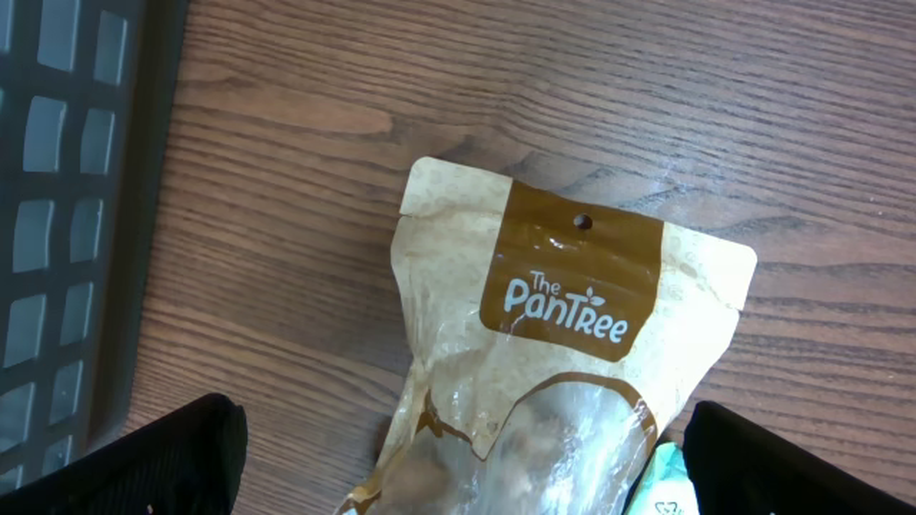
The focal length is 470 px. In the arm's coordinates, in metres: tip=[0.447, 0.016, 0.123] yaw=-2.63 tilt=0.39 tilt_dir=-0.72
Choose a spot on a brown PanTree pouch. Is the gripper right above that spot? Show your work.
Brown PanTree pouch: pixel (574, 299)
Going straight down, the gripper lands at: (487, 325)
Error right in the picture ~ 0.034 m
Error up in the picture ~ 0.011 m
Picture right, in the arm's axes = (cos(yaw), sin(yaw)) = (cos(-2.63), sin(-2.63)) = (-0.872, -0.490)
Picture up, in the arm's axes = (-sin(yaw), cos(yaw)) = (0.490, -0.872)
Move = error right * picture right + error up * picture up = 0.034 * (-0.872, -0.490) + 0.011 * (0.490, -0.872) = (-0.024, -0.026) m
New position = tip + move = (0.447, 0.016) + (-0.024, -0.026) = (0.423, -0.010) m
Length of the move = sqrt((-0.024)**2 + (-0.026)**2) = 0.035 m
Lined up (within 0.02 m)? 0.035 >= 0.02, so no
